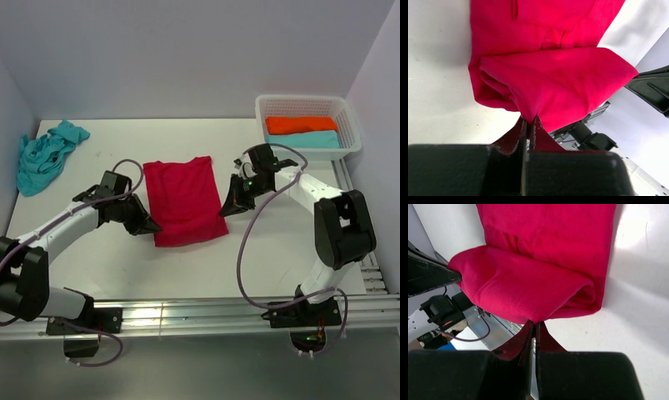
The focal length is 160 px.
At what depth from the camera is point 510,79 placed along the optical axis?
146mm

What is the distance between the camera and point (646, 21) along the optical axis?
375 millimetres

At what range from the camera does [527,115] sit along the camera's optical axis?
138 millimetres

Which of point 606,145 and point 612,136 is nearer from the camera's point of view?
point 606,145

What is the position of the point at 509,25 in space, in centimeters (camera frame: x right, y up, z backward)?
(-2.8, 7.0, -15.2)

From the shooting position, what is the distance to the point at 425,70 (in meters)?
0.141

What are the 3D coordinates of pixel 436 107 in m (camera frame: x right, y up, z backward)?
(-0.113, -0.009, -0.175)

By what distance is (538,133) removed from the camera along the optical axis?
0.096 metres

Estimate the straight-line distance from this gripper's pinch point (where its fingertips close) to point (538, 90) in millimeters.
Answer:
26

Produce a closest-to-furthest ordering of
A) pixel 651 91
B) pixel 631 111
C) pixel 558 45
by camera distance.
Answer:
pixel 558 45 → pixel 651 91 → pixel 631 111

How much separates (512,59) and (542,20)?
2.06 inches

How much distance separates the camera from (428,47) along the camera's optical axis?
13.1cm

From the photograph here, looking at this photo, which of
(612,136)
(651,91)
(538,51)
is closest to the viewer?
(538,51)

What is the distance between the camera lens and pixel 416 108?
0.161 meters

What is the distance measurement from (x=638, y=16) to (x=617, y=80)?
0.676 feet

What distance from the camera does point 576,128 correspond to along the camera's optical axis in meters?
0.561

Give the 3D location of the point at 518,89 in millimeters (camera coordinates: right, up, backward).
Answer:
(-17, 8, -141)

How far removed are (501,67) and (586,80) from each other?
107 millimetres

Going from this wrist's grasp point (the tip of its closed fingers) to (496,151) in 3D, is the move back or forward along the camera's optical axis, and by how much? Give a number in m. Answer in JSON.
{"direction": "back", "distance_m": 0.109}

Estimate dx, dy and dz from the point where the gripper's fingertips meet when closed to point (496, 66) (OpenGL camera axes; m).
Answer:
(-0.033, 0.049, -0.001)

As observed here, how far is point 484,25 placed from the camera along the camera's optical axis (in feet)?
0.459

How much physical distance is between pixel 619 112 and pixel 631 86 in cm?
55.9

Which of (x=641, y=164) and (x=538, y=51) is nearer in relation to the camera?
(x=538, y=51)

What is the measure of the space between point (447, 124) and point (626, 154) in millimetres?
808

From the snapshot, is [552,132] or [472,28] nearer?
[472,28]

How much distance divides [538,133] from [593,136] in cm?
47.9

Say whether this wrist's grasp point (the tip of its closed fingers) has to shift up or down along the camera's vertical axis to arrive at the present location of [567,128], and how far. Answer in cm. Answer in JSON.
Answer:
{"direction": "down", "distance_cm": 8.5}
